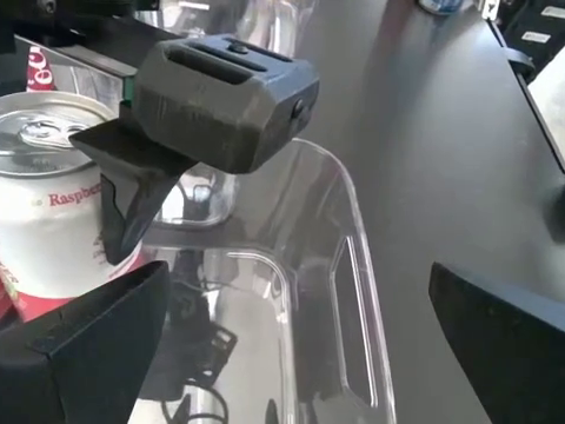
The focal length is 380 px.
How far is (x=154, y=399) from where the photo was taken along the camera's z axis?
20.4cm

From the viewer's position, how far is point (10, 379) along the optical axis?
1.95 inches

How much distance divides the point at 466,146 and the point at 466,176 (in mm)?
39

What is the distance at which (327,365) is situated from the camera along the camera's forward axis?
0.232 metres

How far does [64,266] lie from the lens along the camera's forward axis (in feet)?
0.479

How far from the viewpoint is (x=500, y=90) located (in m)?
0.426

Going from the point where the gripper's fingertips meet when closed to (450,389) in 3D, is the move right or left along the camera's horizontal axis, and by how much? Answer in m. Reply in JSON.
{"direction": "right", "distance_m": 0.098}

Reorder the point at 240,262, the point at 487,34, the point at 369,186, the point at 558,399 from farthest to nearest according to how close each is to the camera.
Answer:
the point at 487,34 → the point at 369,186 → the point at 240,262 → the point at 558,399

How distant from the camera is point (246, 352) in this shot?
0.227m

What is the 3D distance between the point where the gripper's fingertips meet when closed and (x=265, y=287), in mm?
146

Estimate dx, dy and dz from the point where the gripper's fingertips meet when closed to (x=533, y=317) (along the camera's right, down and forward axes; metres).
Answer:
(0.042, 0.000, -0.036)

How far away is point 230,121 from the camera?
0.084 m

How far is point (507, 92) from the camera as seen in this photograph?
42.7 cm

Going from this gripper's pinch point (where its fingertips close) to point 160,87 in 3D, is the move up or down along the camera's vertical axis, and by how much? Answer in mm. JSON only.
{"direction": "up", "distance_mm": 49}

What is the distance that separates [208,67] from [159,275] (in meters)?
0.053

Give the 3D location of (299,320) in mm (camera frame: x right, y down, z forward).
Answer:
(11, 70, 244)

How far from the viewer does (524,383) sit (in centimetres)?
7.7

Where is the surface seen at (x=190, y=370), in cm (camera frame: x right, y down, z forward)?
(-5.3, 9.1, 21.6)

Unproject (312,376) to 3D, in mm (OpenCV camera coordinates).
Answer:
(18, 98, 227)

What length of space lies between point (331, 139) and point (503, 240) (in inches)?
6.40

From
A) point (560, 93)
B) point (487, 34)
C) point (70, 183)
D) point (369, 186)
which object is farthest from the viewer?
point (560, 93)

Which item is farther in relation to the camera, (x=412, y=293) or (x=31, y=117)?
(x=412, y=293)

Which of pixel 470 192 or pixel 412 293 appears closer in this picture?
pixel 412 293

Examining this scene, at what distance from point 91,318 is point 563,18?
2.598ft

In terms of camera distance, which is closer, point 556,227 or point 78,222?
point 78,222

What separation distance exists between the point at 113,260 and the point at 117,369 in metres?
0.087

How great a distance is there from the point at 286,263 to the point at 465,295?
17.6cm
